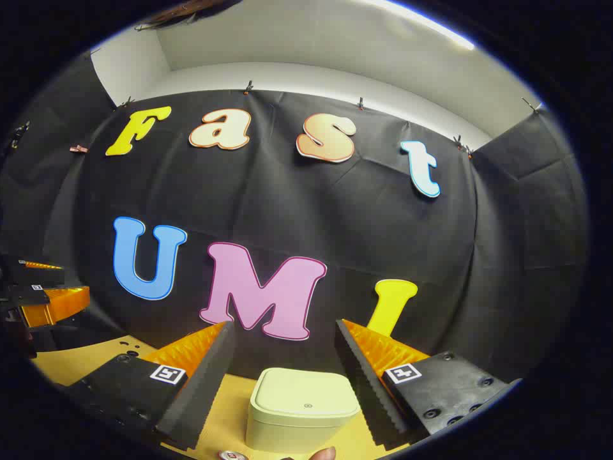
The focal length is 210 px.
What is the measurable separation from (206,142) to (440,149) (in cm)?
94.2

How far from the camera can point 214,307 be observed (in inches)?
20.79

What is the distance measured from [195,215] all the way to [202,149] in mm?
269

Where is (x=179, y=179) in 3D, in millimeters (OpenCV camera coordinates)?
(-407, -192, 554)

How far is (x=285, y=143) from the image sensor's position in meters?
0.631

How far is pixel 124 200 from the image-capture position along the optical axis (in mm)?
498

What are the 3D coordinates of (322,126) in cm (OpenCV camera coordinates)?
(6.8, -42.8, 66.4)

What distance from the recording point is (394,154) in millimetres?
660

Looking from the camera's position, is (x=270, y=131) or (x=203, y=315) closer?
(x=203, y=315)

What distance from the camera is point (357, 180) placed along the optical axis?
2.031ft

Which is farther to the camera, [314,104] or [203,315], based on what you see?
[314,104]

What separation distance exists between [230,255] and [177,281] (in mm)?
209

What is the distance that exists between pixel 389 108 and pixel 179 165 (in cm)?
98.5

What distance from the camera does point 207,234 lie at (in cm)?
55.3

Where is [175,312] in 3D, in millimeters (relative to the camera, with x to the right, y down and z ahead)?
(-425, 310, 521)

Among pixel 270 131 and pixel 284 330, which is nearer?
pixel 284 330

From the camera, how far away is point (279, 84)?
762 mm

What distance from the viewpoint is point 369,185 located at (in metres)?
0.620

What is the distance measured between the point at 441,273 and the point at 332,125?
715 mm

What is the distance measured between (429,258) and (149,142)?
3.638ft

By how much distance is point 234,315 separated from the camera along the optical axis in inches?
20.90
